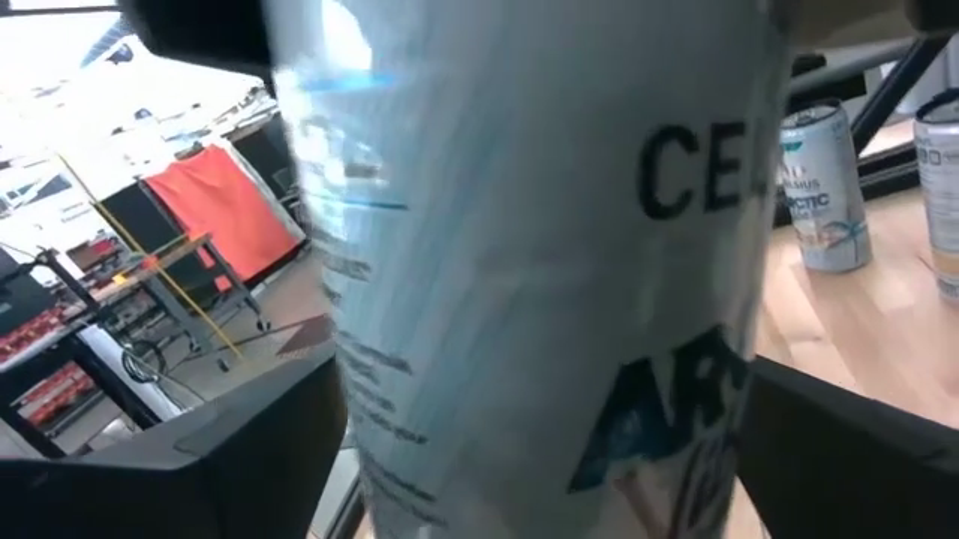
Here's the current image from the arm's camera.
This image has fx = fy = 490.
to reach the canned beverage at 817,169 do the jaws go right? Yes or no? yes
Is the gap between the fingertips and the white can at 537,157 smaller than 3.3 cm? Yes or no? no
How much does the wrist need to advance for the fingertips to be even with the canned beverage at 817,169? 33.1 cm more.
